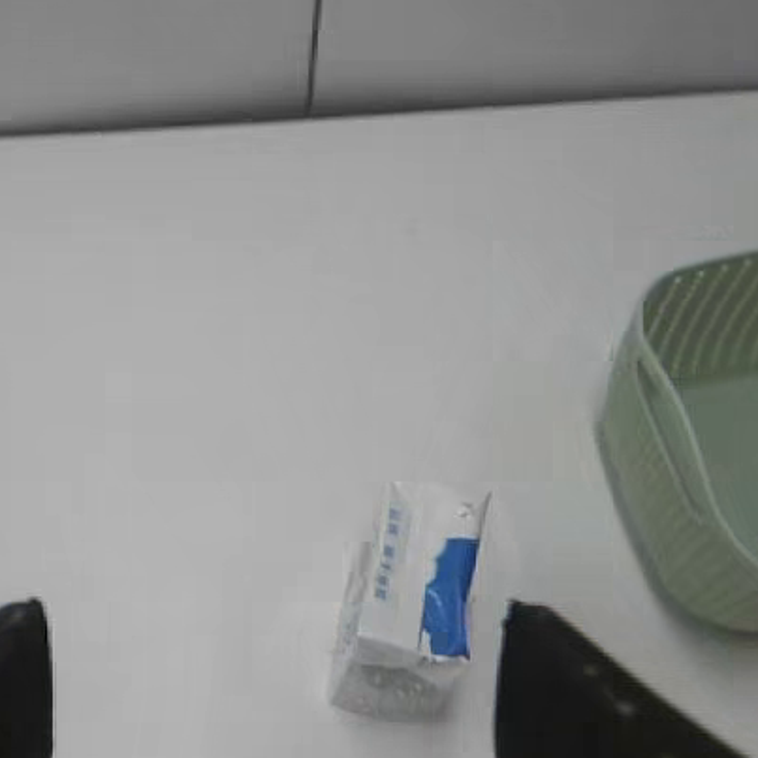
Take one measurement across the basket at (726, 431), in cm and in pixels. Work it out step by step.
Physical size ≈ 15.6 cm
Edge pixels: (726, 260), (726, 625)
Size in pixels = 625 - 260 = 365 px
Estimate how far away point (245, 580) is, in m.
0.429
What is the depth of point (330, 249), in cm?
52.9
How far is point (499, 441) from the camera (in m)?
0.466
